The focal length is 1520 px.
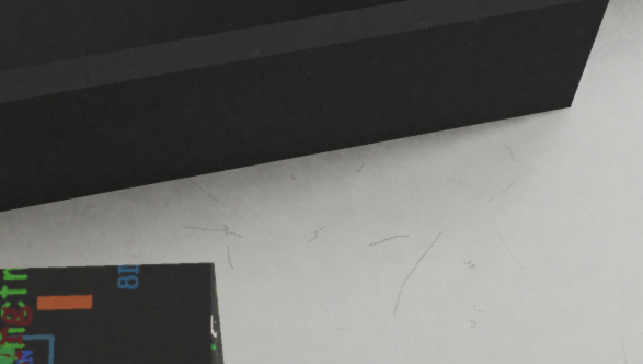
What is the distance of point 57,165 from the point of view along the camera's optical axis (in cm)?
51.0

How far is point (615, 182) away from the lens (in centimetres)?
54.3

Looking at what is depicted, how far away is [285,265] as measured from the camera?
526 millimetres

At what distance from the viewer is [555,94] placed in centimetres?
54.5

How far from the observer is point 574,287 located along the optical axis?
0.525 metres

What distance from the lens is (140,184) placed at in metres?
0.537

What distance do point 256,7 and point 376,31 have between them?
3.87 inches

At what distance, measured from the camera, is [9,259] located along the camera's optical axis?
20.64 inches

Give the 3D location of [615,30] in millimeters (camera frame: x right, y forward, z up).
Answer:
(110, 571, 57)

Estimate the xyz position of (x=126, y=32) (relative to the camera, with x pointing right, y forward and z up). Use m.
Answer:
(-0.072, 0.562, 0.055)

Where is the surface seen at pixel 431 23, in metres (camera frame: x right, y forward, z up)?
(0.035, 0.482, 0.050)

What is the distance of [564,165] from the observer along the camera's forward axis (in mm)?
546

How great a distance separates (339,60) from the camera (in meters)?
0.488
